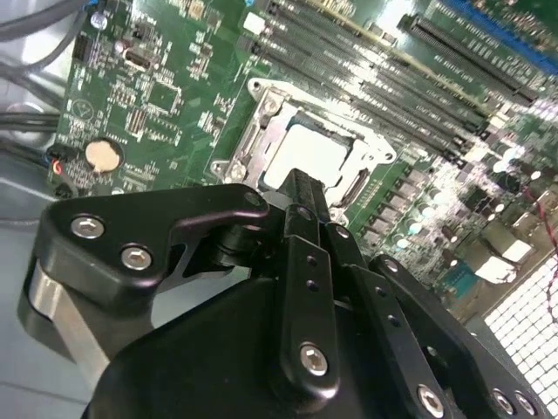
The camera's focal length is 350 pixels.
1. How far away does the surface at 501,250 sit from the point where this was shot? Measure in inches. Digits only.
9.2
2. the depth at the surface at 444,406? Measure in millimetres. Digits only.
65
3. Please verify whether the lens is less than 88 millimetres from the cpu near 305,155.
no
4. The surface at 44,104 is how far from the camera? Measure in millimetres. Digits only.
216
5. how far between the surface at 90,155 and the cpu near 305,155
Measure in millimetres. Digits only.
133
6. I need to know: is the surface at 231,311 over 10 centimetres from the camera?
no
